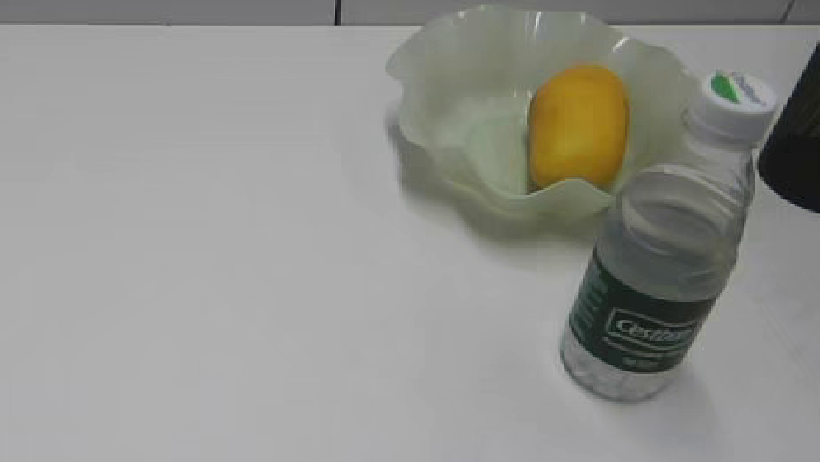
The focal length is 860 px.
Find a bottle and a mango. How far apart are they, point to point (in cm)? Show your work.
Bottle: pixel (666, 253), depth ~ 37.9 cm
Mango: pixel (580, 111), depth ~ 54.1 cm
Gap in the image plane ~ 10.2 cm
Depth gap = 54.1 - 37.9 = 16.2 cm
Distance = sqrt(gap in the image plane**2 + depth gap**2) = sqrt(10.2**2 + 16.2**2) = 19.1 cm
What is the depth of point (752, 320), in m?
0.494
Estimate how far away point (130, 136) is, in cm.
57.6
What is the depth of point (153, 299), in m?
0.476
